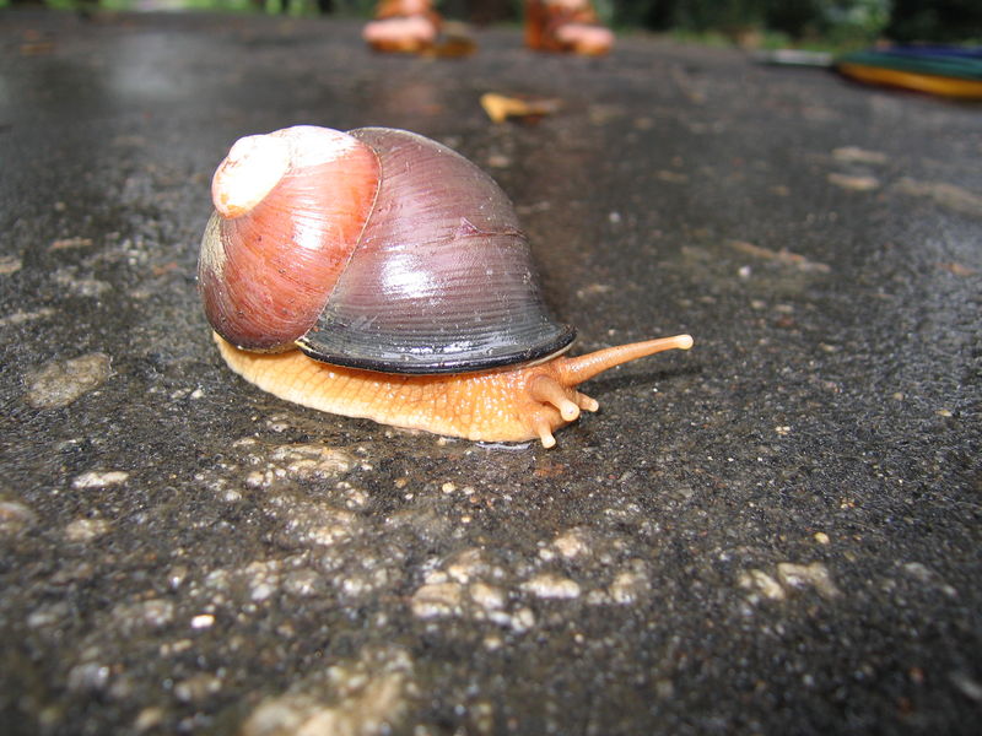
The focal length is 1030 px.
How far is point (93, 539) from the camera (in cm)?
11.1
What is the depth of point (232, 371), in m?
0.14
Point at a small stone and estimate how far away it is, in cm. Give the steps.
Position in the image: (66, 380)
Opposite edges: (26, 396), (109, 363)
Apparent span = √((109 − 26)² + (396 − 363)²) = 89 px
Real span ≈ 1.2 cm
Depth = focal length × real span / apparent span = 1030 × 1.2 / 89 = 13.9 cm
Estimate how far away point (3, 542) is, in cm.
10.9
